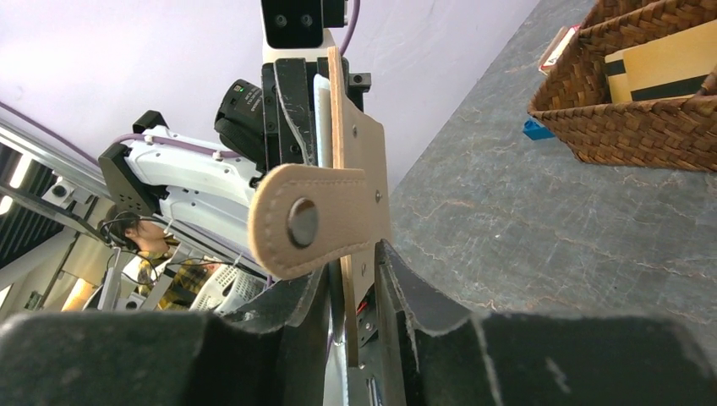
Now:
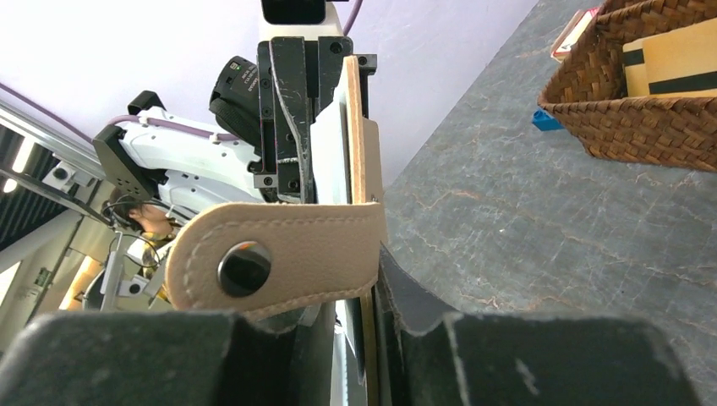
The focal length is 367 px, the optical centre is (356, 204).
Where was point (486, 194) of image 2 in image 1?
[481, 202]
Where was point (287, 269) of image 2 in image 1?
moved
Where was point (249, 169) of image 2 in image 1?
[250, 185]
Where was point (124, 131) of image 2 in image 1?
[130, 149]
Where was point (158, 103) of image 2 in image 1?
[162, 122]
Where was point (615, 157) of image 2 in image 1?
[603, 161]
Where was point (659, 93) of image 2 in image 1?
[640, 100]
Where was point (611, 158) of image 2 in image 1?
[599, 162]
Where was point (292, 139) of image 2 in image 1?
[296, 148]
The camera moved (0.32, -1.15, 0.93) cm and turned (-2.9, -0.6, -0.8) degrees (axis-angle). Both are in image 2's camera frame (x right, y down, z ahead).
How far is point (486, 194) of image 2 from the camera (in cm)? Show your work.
Match in image 1: (481, 202)
Lens distortion: small
Corrected for the turn = (481, 202) rotated by (2.9, 0.6, 0.8) degrees = (486, 185)
Parallax in y = 185 − 194 = -9 px, too small to triangulate
Depth ≈ 45.4 cm
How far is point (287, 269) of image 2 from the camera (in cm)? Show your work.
Match in image 1: it moved, so can't triangulate
Depth ≈ 7.4 cm
